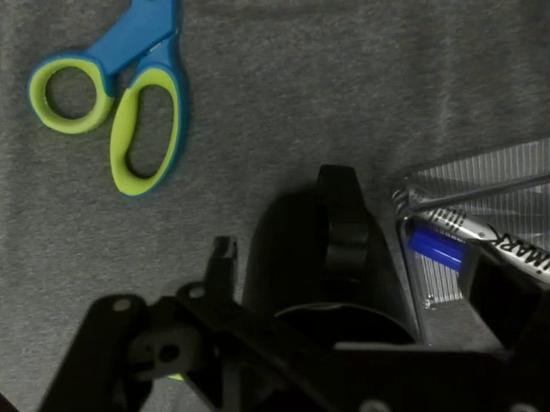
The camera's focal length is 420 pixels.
Question: Looking at this photo, what's the depth of point <30, 361>, in inches? Answer in a sentence.
Answer: Along the camera's viewing axis, point <30, 361> is 13.3 in out.

Question: Say the depth of the marker at <542, 260>. (in inches) Answer in a sentence.
Answer: In camera coordinates, the marker at <542, 260> has a depth of 8.6 in.

Question: Relative to the camera, is point <394, 304> nearer than point <507, 46>? Write 1 for yes and 0 for no.
Answer: 1

Question: Point <468, 277> or the cup at <279, 257>, which one's closer? Answer in a sentence.
Answer: Weighing the cup at <279, 257> against point <468, 277> for camera distance, the nearer is point <468, 277>.

Question: Based on this photo, what's the distance between the cup at <279, 257> and the marker at <542, 260>, in inches? Answer in a sentence.
Answer: The estimated distance from the marker at <542, 260> to the cup at <279, 257> is 5.5 in.

Question: What's the depth to point <295, 46>, in inches? Answer in a sentence.
Answer: From the look of it, point <295, 46> is 8.2 in from the camera.

